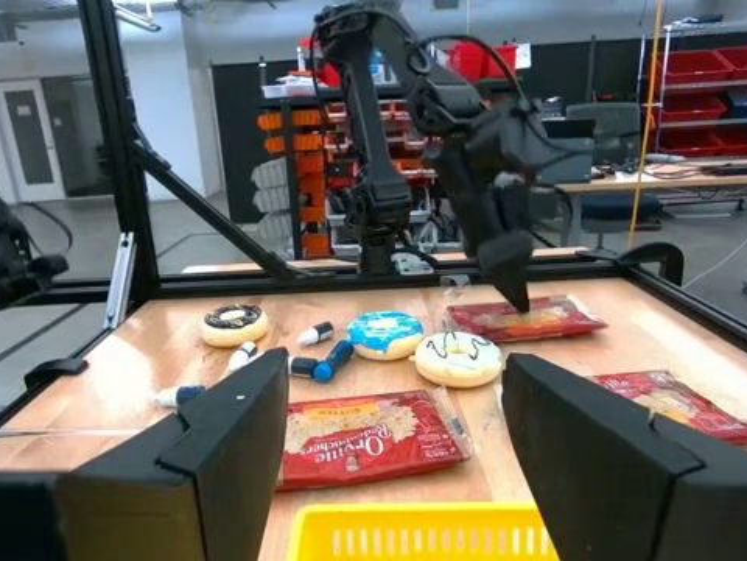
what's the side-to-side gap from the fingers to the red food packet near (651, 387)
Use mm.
Right: 248 mm.
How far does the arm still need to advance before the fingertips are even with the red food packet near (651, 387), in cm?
27.0 cm.
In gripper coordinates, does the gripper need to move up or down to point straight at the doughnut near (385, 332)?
Down.
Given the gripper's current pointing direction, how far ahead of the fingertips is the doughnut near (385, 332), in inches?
15.4 in.
